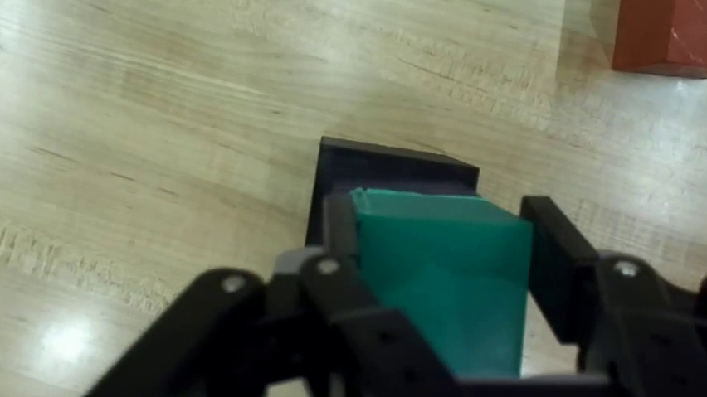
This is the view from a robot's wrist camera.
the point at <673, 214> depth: 32 centimeters
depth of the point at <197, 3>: 31 centimeters
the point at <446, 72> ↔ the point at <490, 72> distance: 2 centimeters
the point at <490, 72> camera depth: 31 centimeters
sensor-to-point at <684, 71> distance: 28 centimeters
